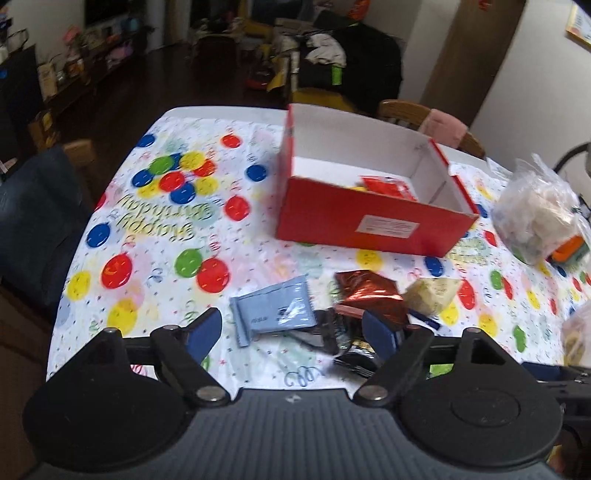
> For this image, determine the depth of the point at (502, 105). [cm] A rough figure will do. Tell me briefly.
About 88 cm.
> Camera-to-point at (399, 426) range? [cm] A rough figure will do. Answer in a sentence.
It's 5 cm away.
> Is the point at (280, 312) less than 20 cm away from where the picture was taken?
No
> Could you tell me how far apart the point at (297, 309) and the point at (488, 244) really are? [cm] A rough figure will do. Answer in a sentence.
That's roughly 44 cm.
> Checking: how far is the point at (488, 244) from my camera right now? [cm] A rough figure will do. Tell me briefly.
About 46 cm.
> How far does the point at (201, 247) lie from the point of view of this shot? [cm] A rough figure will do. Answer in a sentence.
The depth is 34 cm.
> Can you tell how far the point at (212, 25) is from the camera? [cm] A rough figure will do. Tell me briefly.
Looks like 242 cm.
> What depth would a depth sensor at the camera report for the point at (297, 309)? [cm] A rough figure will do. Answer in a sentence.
The point at (297, 309) sits about 28 cm away.
